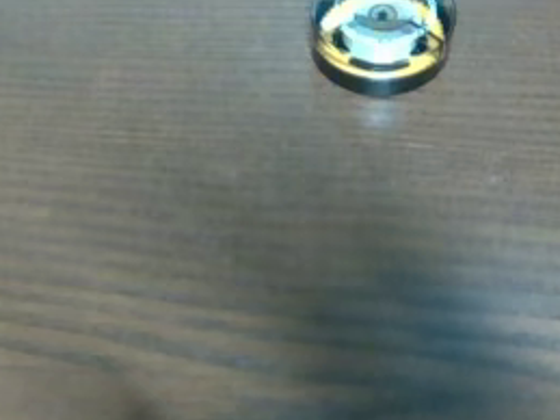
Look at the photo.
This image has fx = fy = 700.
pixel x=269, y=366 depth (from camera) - 0.185 m
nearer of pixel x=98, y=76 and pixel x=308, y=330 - pixel x=308, y=330
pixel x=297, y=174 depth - 0.218 m
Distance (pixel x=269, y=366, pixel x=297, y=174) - 0.062 m
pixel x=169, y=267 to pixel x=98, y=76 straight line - 0.081 m
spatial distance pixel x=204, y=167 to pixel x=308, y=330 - 0.063 m
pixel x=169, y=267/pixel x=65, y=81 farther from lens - pixel x=65, y=81
